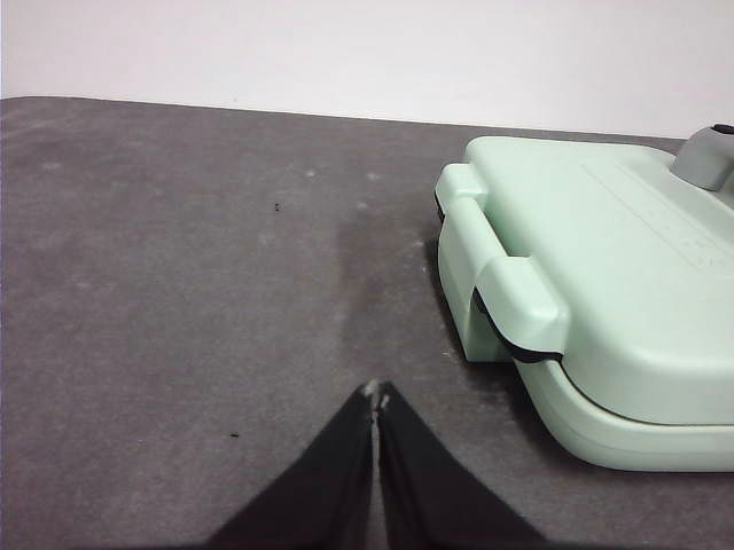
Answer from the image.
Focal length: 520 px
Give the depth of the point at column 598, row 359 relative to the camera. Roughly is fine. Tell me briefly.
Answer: About 21 centimetres.
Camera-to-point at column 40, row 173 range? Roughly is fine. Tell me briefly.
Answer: Roughly 46 centimetres.
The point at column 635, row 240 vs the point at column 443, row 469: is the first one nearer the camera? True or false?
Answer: false
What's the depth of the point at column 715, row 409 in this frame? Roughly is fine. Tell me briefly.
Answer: About 20 centimetres.
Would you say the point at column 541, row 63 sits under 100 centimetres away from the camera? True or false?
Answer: true
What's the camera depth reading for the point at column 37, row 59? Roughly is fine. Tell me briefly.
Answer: Close to 61 centimetres.
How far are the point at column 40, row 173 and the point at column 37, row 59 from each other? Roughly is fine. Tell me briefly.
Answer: About 25 centimetres apart.
